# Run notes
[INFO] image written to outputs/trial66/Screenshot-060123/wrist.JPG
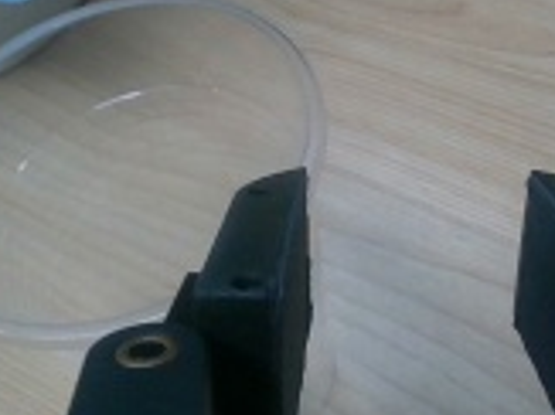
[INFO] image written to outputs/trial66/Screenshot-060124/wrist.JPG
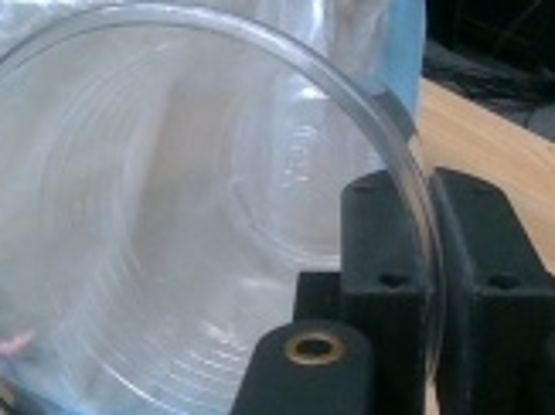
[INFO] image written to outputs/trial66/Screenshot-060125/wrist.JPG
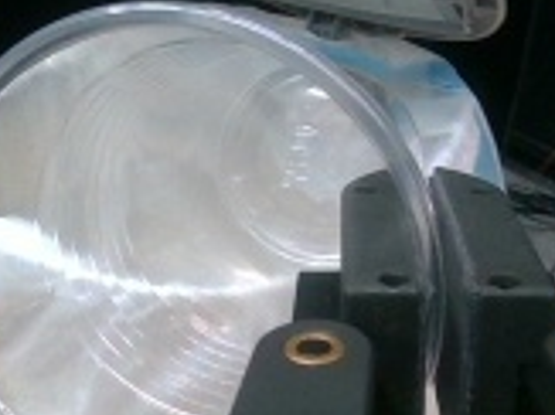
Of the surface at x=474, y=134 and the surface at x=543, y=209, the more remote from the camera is the surface at x=543, y=209.
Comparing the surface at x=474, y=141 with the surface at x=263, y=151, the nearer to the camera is the surface at x=263, y=151.
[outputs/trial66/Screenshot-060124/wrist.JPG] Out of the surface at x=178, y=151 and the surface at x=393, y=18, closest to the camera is the surface at x=178, y=151.
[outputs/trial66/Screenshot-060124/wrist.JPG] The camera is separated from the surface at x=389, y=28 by 31 centimeters.
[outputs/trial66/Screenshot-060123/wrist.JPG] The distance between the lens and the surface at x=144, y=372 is 7 centimeters.
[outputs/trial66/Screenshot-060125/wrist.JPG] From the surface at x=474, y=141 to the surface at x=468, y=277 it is 21 centimeters.
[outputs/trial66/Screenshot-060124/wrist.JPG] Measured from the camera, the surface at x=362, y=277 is 8 centimeters away.
